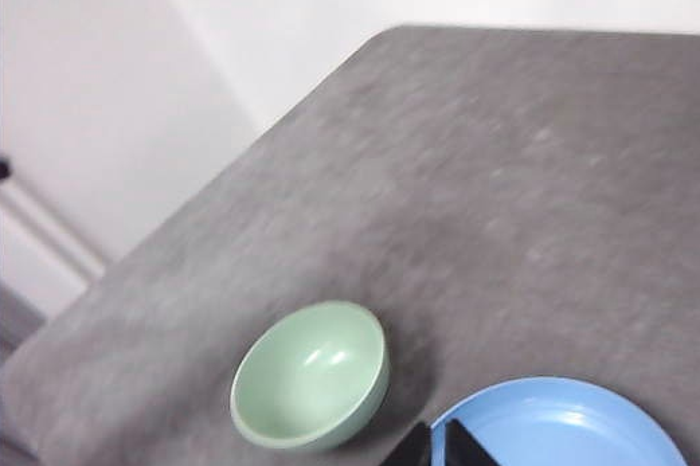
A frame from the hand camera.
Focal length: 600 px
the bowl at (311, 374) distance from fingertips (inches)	17.1
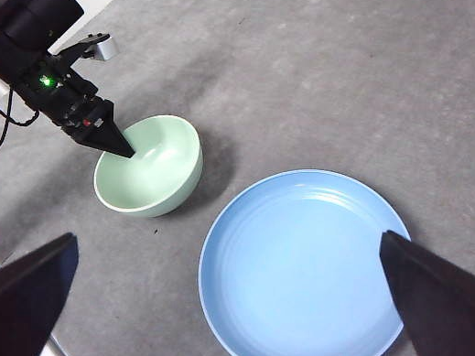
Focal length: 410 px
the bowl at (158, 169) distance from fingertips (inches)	16.0
